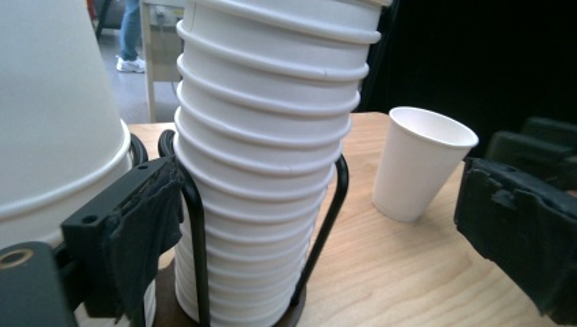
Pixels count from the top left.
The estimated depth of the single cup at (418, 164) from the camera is 291 mm.
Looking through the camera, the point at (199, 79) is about 114 mm away.
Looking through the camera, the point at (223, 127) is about 116 mm away.
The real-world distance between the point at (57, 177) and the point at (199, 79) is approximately 58 mm.
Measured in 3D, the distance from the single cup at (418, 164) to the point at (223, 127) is 234 mm.
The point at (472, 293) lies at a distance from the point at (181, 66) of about 301 mm.
